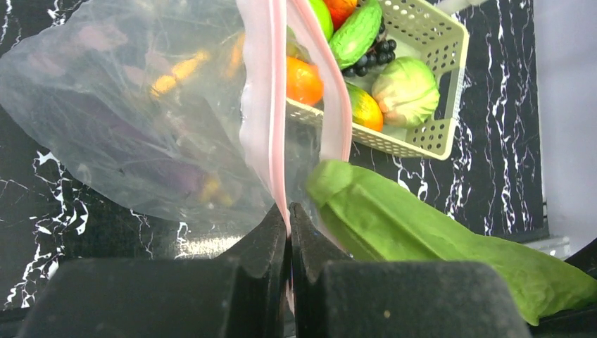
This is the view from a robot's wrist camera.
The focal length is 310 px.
The image puts the spot at x=302, y=215 at a depth of 12.2cm.
The eggplant at x=148, y=165 lies at roughly 35.4cm from the camera.
Of the pair the bag at x=134, y=120 and the basket at x=438, y=138, the one farther out is the basket.
The cabbage at x=406, y=91 has a depth from the camera of 40.6cm.
